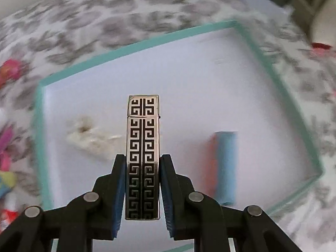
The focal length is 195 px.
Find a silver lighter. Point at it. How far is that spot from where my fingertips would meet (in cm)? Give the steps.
Where the fingertips would meet: pixel (141, 162), depth ≈ 12.9 cm
Silver lighter: pixel (143, 126), depth ≈ 12.0 cm
Ahead = object depth - fingertip depth = 12.0 - 12.9 = -0.9 cm
Right of the fingertips ≈ 0.1 cm
Down from the fingertips ≈ -2.6 cm
Distance = √(ahead² + right² + down²) = √((-0.9)² + 0.1² + (-2.6)²) = 2.8 cm
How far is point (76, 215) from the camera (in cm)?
6.4
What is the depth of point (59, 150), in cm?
22.2
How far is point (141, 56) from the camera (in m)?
0.251
